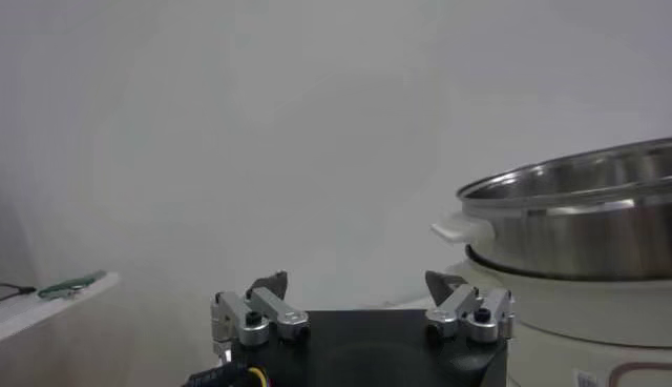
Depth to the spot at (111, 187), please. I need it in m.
Roughly 0.687 m.
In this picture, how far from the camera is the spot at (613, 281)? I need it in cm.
Roughly 26.3 cm.
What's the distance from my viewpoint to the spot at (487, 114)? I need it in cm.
Roughly 66.7 cm.
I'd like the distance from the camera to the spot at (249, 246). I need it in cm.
Roughly 69.0 cm.
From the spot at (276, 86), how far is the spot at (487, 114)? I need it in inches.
Roughly 16.3 in.
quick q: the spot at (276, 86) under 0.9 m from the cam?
Yep.
